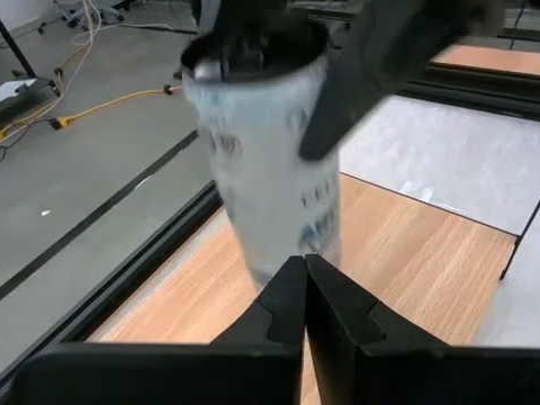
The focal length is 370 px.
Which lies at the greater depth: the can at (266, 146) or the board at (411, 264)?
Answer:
The board
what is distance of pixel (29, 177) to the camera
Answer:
Approx. 2.06 metres
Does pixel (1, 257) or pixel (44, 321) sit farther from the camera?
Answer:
Pixel (1, 257)
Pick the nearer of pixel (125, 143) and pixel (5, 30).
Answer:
Pixel (125, 143)
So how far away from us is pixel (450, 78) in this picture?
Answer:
Approx. 0.48 metres
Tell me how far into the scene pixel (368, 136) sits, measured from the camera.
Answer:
Approx. 0.43 metres
